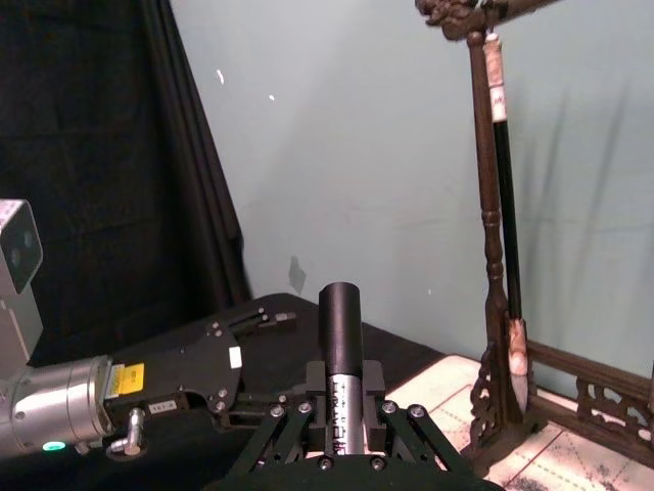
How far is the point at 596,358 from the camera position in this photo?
379mm

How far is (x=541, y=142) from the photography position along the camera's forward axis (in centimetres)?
36.4

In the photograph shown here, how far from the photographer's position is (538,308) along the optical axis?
16.23 inches

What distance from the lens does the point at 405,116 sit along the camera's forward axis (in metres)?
0.46

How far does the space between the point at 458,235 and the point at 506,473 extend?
0.23 metres

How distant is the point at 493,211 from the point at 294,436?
224 millimetres

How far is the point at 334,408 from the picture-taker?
0.15 meters

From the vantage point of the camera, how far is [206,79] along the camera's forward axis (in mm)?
798

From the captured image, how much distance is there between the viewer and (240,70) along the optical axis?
0.69m

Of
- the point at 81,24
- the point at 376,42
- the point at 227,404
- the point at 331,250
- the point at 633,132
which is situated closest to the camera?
the point at 227,404

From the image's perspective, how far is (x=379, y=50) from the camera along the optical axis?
458mm

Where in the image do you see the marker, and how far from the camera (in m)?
[342, 359], 0.164 m

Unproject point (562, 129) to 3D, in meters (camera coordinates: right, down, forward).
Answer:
(0.204, -0.102, 0.346)

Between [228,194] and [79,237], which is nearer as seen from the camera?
[79,237]

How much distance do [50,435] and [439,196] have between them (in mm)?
410

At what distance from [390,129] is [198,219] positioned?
505mm

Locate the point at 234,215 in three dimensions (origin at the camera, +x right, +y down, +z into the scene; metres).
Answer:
(-0.206, -0.069, 0.885)

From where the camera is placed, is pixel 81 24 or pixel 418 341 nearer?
pixel 418 341
